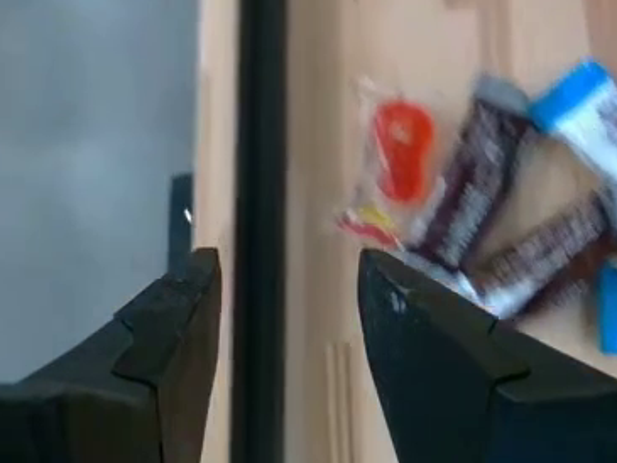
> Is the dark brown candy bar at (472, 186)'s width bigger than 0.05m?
no
